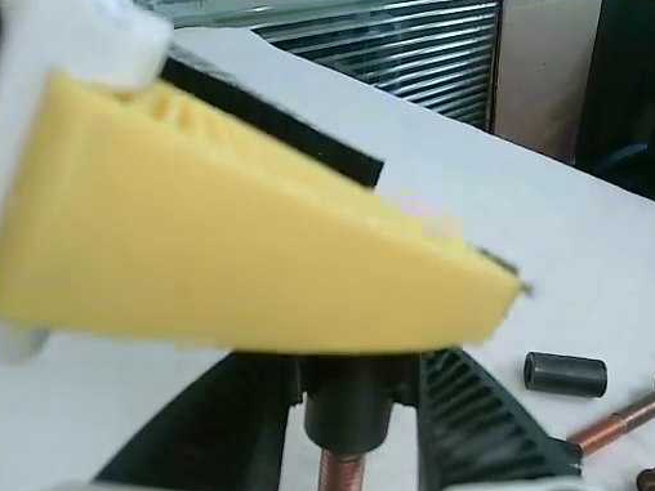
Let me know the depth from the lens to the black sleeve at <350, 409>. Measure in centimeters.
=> 12.2 cm
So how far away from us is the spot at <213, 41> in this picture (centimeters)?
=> 74.5 cm
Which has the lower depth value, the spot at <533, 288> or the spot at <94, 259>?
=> the spot at <94, 259>
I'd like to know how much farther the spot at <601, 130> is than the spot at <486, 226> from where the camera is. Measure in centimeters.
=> 113.0 cm
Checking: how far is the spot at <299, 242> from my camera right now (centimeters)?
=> 7.5 cm
